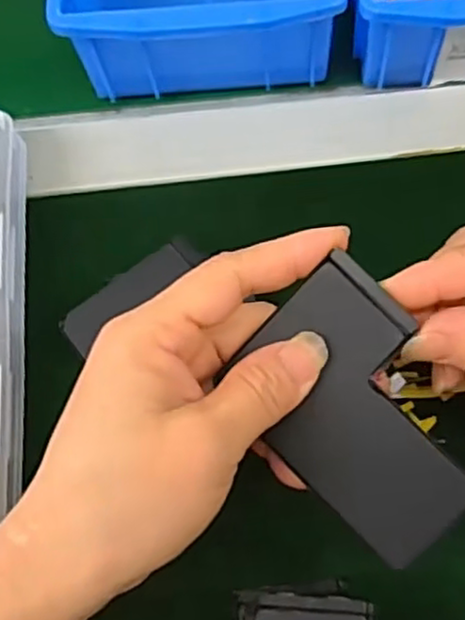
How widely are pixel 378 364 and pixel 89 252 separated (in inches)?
6.75

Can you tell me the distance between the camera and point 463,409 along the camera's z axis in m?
0.292

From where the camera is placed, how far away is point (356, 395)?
22.9 cm

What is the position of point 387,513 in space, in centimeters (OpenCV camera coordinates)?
(5.2, 6.7, 22.7)

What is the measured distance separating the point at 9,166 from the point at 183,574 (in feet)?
0.654

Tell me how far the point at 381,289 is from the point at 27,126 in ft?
0.734

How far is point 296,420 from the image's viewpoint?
23.5cm

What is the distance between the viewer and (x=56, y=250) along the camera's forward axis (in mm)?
341

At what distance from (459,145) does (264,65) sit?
106 millimetres

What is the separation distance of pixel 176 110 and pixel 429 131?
13.1 cm

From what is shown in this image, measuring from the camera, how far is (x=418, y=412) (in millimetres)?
292

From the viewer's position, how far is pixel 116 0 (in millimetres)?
373

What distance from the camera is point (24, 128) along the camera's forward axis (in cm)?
36.3

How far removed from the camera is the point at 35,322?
1.079 feet

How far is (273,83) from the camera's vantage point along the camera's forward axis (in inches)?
14.04

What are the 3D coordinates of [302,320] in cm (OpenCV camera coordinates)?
(2.4, 0.3, 23.1)

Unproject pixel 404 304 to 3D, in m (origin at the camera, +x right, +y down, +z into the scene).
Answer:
(0.057, -0.002, 0.224)
